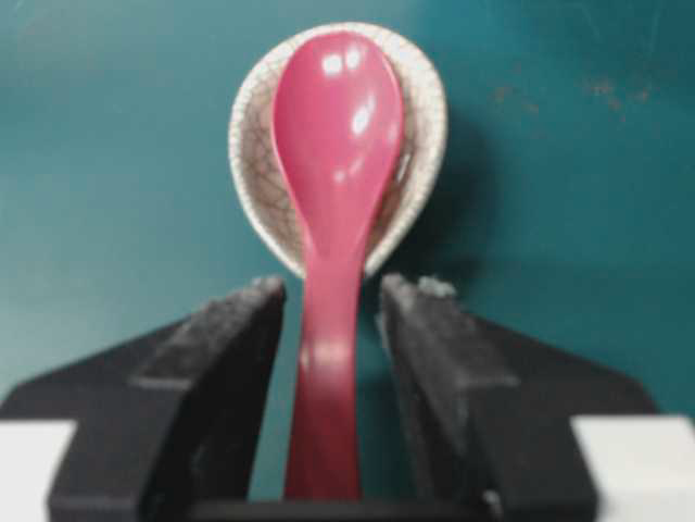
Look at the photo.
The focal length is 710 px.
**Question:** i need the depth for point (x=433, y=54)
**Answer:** Close to 246 mm.

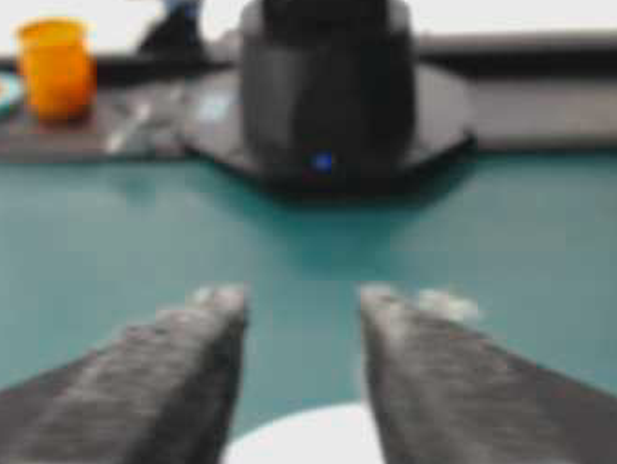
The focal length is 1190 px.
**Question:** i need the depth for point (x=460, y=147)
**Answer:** Close to 851 mm.

